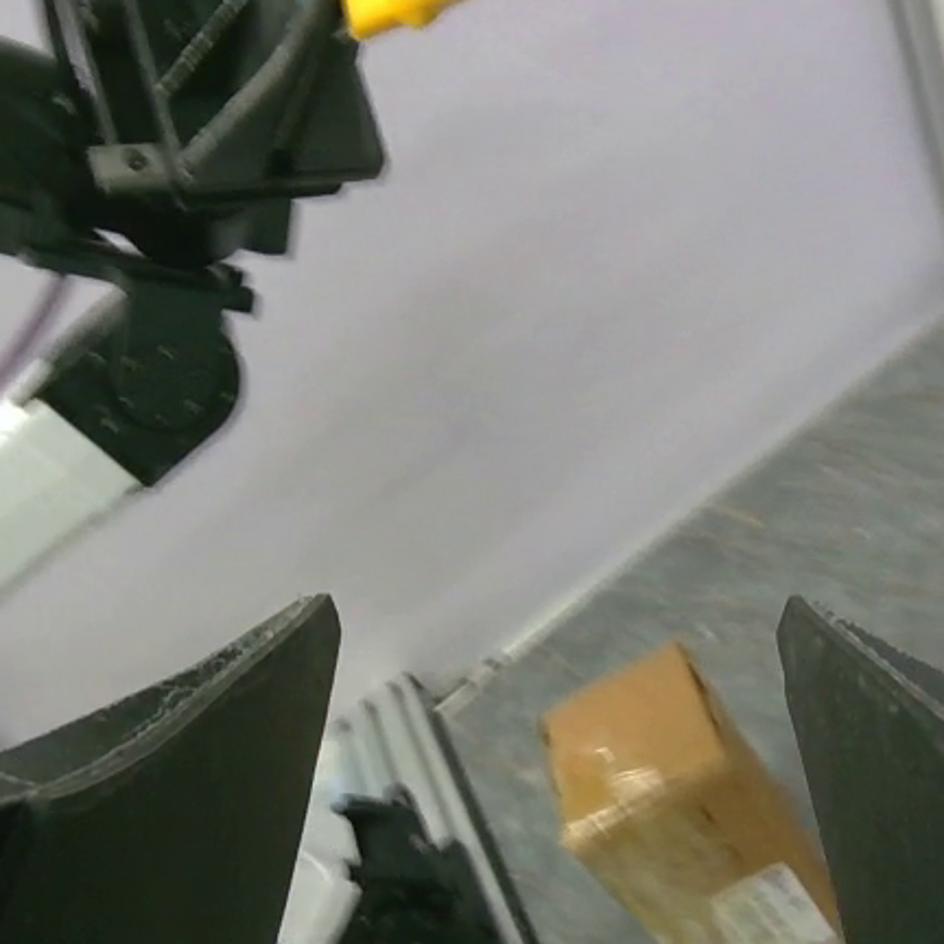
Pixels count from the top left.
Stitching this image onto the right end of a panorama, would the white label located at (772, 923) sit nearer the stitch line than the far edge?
No

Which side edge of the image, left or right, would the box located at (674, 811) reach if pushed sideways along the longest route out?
Left

